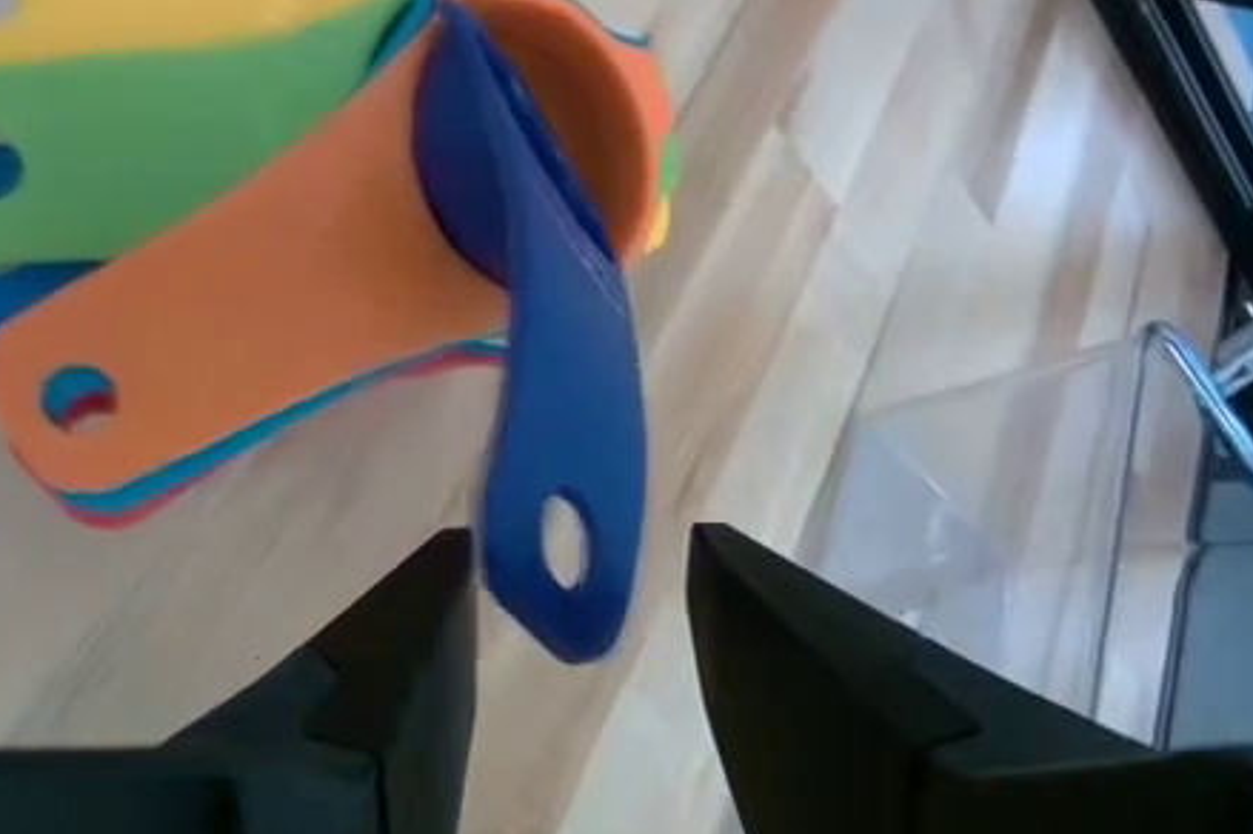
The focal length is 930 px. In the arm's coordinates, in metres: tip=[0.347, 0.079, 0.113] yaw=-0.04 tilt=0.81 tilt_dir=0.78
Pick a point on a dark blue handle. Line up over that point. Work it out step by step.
Dark blue handle: pixel (592, 398)
Going straight down, the gripper lands at: (582, 568)
Offset right in the image ≈ 0.003 m
Offset up in the image ≈ 0.021 m
Image right, in the arm's axes = (cos(yaw), sin(yaw)) = (cos(-0.04), sin(-0.04)) = (0.999, -0.040)
Image up, in the arm's axes = (-sin(yaw), cos(yaw)) = (0.040, 0.999)
Move = offset right × image right + offset up × image up = 0.003 × (0.999, -0.040) + 0.021 × (0.040, 0.999) = (0.004, 0.021) m
Goal = tip + move = (0.347, 0.079) + (0.004, 0.021) = (0.351, 0.100) m
Distance to move = √(0.004² + 0.021²) = 0.021 m
Lined up before moving (within 0.02 m)? 0.021 ≥ 0.02, so no
